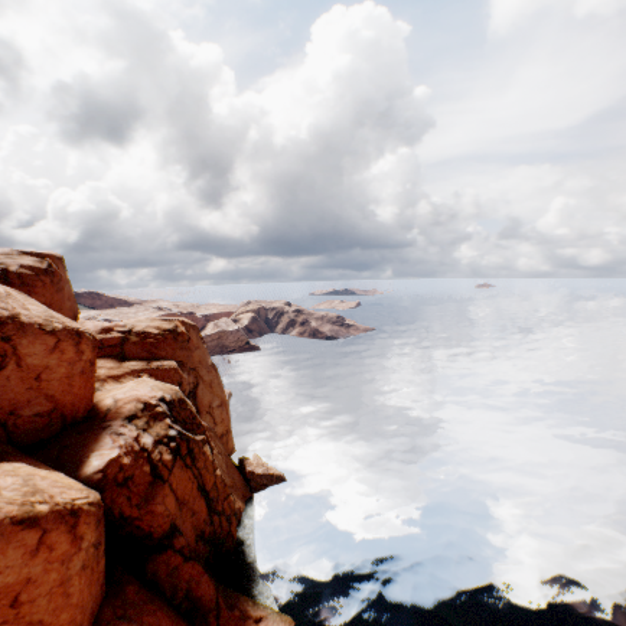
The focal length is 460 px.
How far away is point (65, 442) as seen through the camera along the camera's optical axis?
32873 millimetres

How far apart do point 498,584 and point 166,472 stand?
28506mm

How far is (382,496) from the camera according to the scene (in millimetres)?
51773

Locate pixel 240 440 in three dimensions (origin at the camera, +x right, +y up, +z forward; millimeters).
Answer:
(-11216, -19630, 68328)

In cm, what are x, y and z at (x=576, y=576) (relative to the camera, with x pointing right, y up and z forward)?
(2185, -2219, 3887)

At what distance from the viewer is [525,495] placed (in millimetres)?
52118

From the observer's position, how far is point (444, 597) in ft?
119

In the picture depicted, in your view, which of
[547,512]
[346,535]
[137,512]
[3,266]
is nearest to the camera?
[137,512]

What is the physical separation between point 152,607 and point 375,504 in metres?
28.6

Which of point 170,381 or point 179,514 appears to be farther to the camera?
point 170,381

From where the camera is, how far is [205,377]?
60822mm

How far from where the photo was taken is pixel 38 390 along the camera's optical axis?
108 ft

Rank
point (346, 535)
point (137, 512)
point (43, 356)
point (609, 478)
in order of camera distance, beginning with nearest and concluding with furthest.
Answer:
point (137, 512) → point (43, 356) → point (346, 535) → point (609, 478)

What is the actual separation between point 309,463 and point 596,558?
3193 cm

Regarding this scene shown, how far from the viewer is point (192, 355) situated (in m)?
59.6

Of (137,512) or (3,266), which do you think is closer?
(137,512)

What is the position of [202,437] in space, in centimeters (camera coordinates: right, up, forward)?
(-1001, -1137, 4031)

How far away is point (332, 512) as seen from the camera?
4847cm

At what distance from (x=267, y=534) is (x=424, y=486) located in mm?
20096

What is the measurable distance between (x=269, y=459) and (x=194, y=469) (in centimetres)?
2603

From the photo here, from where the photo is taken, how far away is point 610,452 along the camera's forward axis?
63.5 m

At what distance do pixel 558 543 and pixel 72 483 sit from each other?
140 ft

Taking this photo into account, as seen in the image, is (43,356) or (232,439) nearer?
(43,356)
